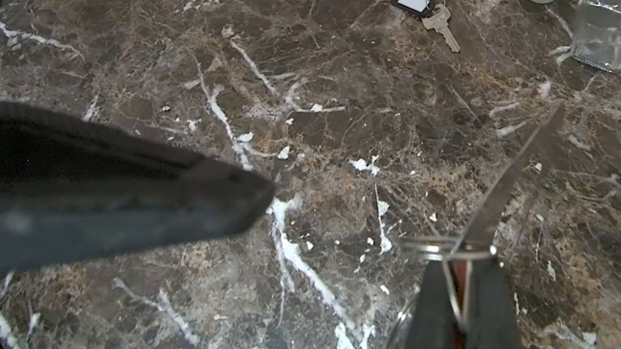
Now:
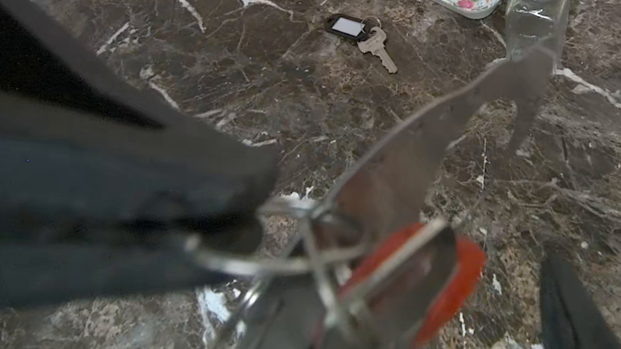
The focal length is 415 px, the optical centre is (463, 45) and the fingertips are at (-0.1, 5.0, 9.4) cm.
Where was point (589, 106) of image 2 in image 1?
out of view
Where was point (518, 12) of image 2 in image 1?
[591, 4]
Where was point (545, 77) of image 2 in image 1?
[610, 70]
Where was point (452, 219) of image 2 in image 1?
[510, 203]
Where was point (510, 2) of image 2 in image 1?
out of view
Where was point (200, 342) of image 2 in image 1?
[278, 285]
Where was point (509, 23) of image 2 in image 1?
[578, 14]
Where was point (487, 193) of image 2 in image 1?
[545, 181]
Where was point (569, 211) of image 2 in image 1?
out of view
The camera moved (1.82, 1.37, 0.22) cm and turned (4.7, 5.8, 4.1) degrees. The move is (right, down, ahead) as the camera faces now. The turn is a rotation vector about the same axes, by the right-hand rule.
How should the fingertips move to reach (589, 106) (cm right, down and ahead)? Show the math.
In image 1: out of view, so can't triangulate
Depth ≈ 30.5 cm
Right of the camera ≈ 9.3 cm
Down from the camera ≈ 4.2 cm
Offset = (right, down, depth) - fingertips = (9.3, 4.2, 30.5) - (-0.1, 5.0, 9.4) = (9.4, -0.8, 21.1) cm
Would the fingertips close on that exact spot? no
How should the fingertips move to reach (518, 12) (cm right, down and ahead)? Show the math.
In image 1: (591, 4)
Lens distortion: small
With the camera's turn undone = (591, 4) rotated by (-4.7, -5.8, -4.1) degrees = (544, 31)
Shift in x = 544 - 518 = 26 px
Pixels from centre = 544 - 463 = 81 px
Depth = (focal length * move right - pixels from centre * move ahead) / shift = (415 * 1.82 - 81 * 0.22) / 26 = (755.3 - 17.82) / 26 = 737.48 / 26 = 28.4 cm
Right of the camera ≈ 3.8 cm
Down from the camera ≈ -2.1 cm
Offset = (right, down, depth) - fingertips = (3.8, -2.1, 28.4) - (-0.1, 5.0, 9.4) = (3.9, -7.1, 19.0) cm
Would the fingertips close on that exact spot? no
